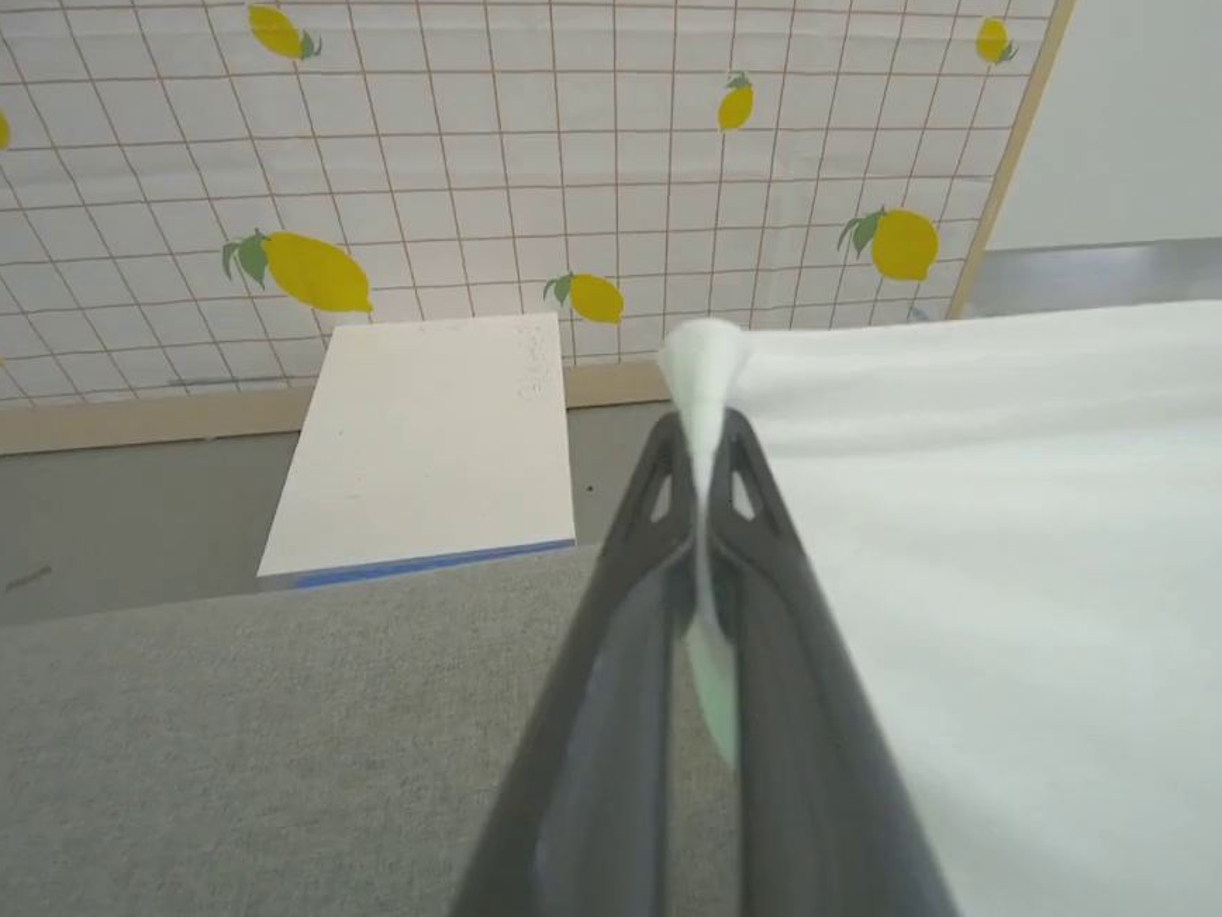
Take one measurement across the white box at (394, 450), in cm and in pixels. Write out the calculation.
Real span ≈ 22.8 cm
Opposite edges: (293, 458), (567, 438)
Apparent span = √((567 - 293)² + (458 - 438)²) = 275 px
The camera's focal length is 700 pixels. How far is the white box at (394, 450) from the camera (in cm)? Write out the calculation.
Distance = focal length × real span / apparent span = 700 × 22.8 / 275 = 58.0 cm
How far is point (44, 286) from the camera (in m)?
0.612
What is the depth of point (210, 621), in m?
0.234
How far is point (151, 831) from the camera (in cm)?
18.1
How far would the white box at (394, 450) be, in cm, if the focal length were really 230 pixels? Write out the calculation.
Distance = focal length × real span / apparent span = 230 × 22.8 / 275 = 19.1 cm
